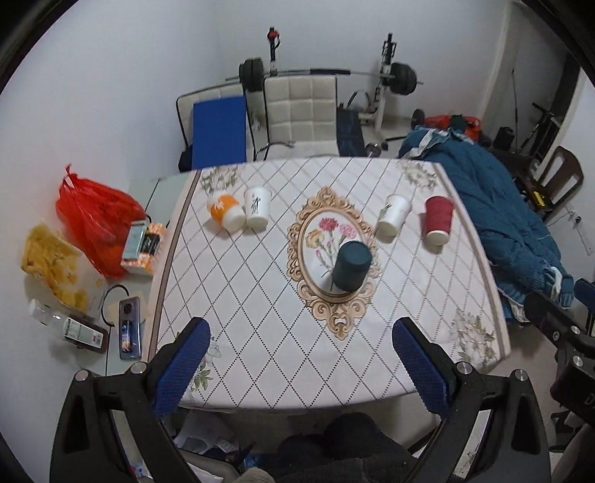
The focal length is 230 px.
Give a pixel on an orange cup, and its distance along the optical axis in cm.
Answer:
(225, 212), 52.5 cm

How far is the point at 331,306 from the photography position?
0.453 meters

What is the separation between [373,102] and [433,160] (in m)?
0.988

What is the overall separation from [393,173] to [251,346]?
24.74 inches

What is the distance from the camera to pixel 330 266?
1.651 ft

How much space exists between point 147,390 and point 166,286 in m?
0.507

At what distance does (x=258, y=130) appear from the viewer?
210.5 cm

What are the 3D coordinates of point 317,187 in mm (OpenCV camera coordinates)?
(55, -150, 638)

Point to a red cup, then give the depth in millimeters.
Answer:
(437, 221), 494 millimeters

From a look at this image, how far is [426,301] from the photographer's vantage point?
444 mm

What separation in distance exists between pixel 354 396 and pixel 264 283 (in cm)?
29.6

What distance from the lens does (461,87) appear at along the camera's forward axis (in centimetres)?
166.6

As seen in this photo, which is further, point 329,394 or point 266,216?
point 266,216

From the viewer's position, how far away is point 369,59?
1609 millimetres

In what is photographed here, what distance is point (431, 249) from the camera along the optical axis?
515 millimetres

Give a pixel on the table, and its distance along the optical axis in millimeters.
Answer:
(260, 354), 403 millimeters

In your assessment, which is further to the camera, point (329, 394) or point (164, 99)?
point (164, 99)

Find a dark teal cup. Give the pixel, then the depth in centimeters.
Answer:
(350,265), 39.9 centimeters

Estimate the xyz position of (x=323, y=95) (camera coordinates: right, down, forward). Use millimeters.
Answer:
(138, -785, 1064)

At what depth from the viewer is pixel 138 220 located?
55.4 centimetres

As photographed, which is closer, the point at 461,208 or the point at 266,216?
the point at 266,216

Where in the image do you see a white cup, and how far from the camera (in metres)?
(257, 206), 0.535 metres
